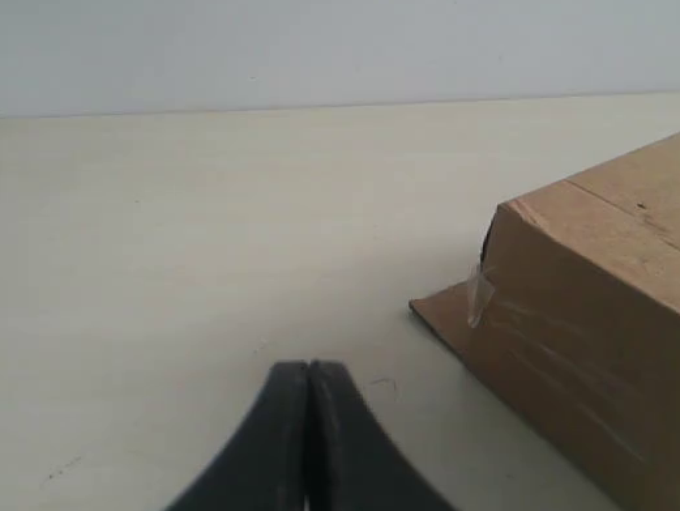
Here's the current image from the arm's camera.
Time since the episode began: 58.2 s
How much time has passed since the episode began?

58.2 seconds have passed since the episode began.

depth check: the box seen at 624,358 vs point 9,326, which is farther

Point 9,326.

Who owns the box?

Can't tell from the photo.

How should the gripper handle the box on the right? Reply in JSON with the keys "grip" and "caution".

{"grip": "gentle but firm, on a solid edge", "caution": "avoid crushing the sides or pulling on the loose tape"}

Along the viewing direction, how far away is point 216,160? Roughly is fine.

58cm.

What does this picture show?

A brown cardboard box with a bit of clear tape sits at the right of a mostly bare, pale surface, with dark gripper fingers at the bottom of the view.

